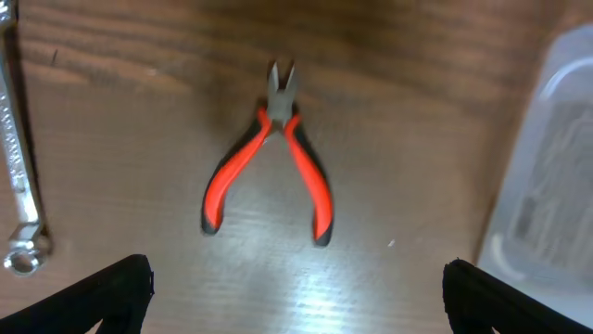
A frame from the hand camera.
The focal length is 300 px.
The surface at [309, 204] and the silver wrench @ [17, 167] are 18 centimeters apart.
From where the picture was taken, the silver wrench @ [17, 167] is about 18 centimeters away.
The distance between the lens and the surface at [229, 152] is 18 centimeters.
Of the two, the surface at [44, 307] and the surface at [425, 205], the farther is the surface at [425, 205].
From the viewpoint of this photo, the surface at [81, 223] is 19 centimeters away.
The surface at [309, 204] appears at a camera distance of 19 centimeters.
The segment joining the surface at [81, 223] and the surface at [44, 307] has a length of 15 centimeters.
